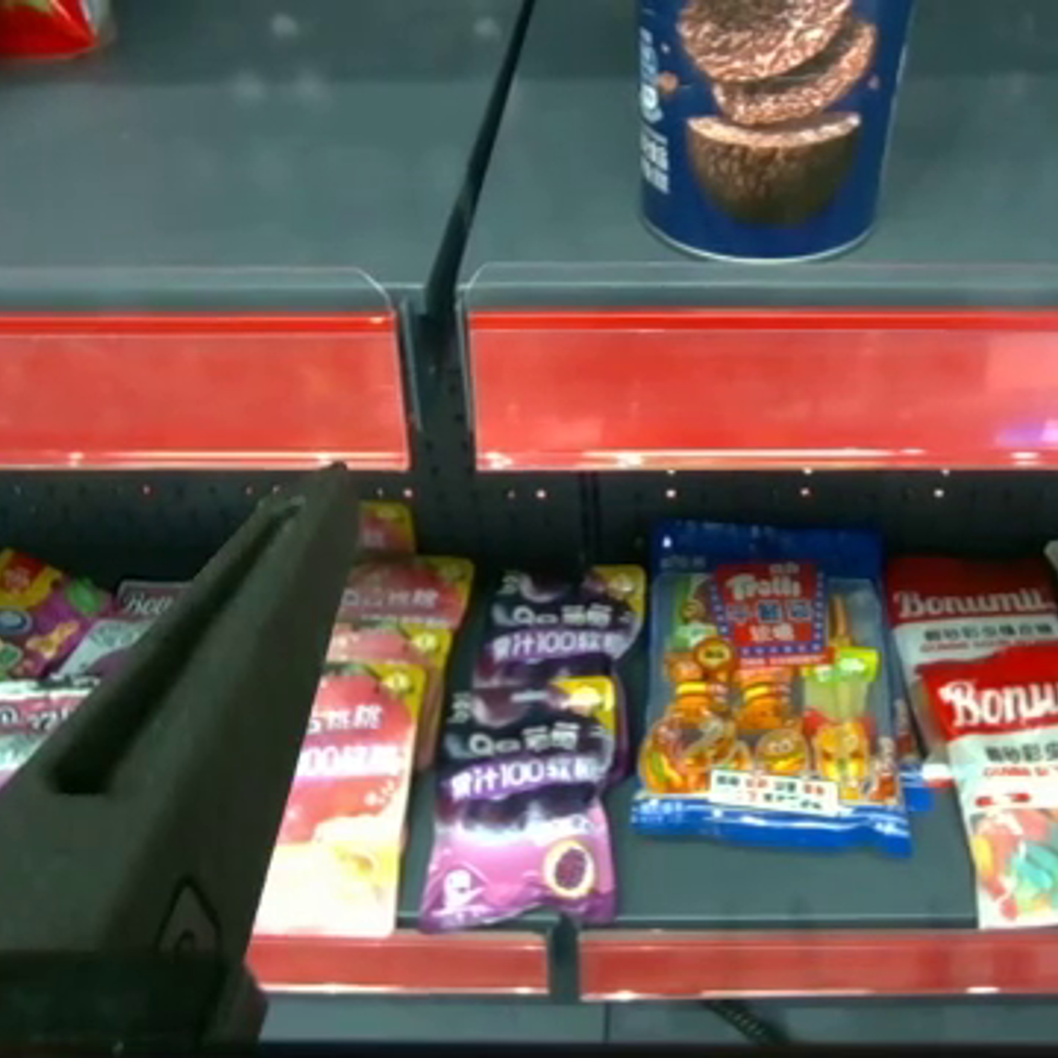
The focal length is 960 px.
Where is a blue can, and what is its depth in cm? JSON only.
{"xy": [765, 72], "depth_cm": 24.3}
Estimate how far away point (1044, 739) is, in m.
0.57
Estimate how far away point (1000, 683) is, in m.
0.60
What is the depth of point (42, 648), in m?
0.64
